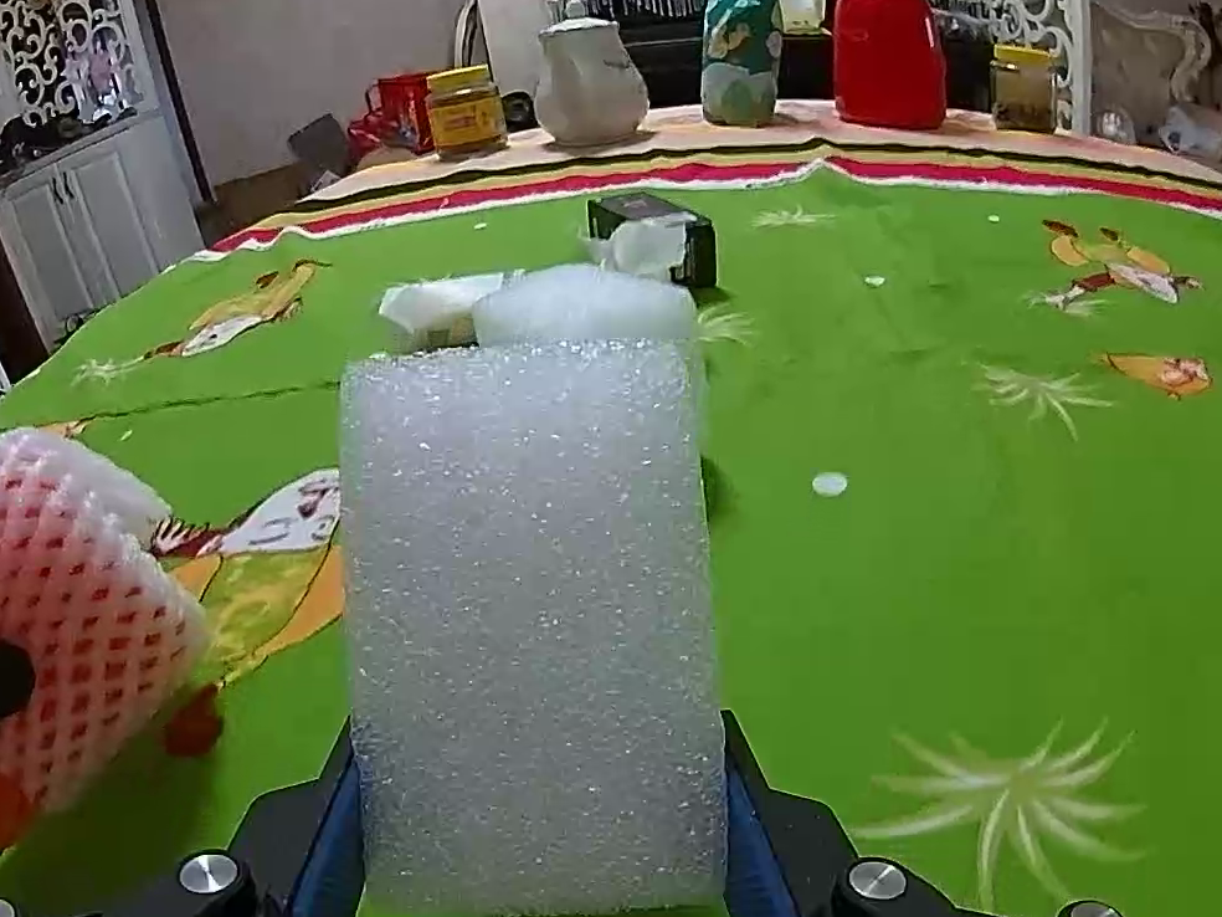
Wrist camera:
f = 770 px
Looking from the camera, where would a wedge on the white foam block @ (x=528, y=554) stop it from drifting sideways into the red flask @ (x=887, y=44), left or right? -> right
When the red flask @ (x=887, y=44) is pulled away from the white foam block @ (x=528, y=554), which side of the red flask @ (x=887, y=44) goes first, right or left? -> right
